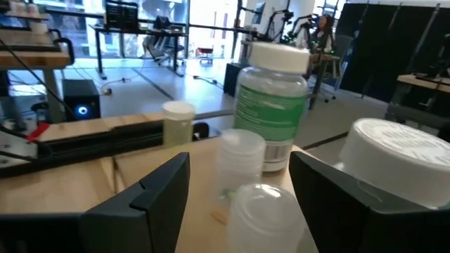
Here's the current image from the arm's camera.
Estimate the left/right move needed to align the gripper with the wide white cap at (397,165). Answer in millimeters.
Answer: right: 56
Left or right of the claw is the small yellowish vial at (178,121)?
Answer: left
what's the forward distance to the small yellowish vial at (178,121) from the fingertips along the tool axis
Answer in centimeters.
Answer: 7.3
